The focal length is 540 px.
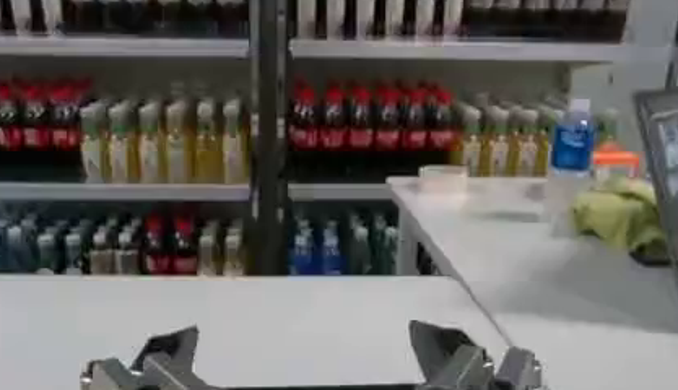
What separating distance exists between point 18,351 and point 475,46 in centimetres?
122.2

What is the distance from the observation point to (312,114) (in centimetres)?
138.1

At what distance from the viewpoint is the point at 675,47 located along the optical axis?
1.347 m

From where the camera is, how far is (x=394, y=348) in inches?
20.27

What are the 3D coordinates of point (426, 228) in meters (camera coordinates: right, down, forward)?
(0.141, 0.056, 0.895)

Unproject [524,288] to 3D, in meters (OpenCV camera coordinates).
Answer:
(0.225, 0.115, 0.674)

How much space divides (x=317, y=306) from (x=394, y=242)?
0.872m

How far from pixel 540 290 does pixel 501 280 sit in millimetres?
47

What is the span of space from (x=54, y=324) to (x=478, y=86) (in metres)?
1.470

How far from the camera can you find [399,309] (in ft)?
1.961

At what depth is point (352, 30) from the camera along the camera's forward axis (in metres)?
1.399

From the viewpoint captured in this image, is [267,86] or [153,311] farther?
[267,86]

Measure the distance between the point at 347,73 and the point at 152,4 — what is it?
1.884ft

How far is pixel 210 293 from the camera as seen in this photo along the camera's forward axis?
1.992ft

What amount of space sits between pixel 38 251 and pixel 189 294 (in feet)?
3.286

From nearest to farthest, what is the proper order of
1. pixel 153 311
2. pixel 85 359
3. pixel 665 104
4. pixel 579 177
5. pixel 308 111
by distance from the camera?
1. pixel 85 359
2. pixel 153 311
3. pixel 665 104
4. pixel 579 177
5. pixel 308 111

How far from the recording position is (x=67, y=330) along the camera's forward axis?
508 mm

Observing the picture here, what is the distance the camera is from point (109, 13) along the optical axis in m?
1.305

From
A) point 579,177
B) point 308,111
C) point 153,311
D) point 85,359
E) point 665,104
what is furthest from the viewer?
point 308,111

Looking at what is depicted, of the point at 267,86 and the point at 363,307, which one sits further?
the point at 267,86

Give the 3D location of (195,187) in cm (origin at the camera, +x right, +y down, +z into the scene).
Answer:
(-36.5, -1.8, 134.9)

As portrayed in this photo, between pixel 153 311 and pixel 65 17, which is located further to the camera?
pixel 65 17

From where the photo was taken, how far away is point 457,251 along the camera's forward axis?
0.796 meters
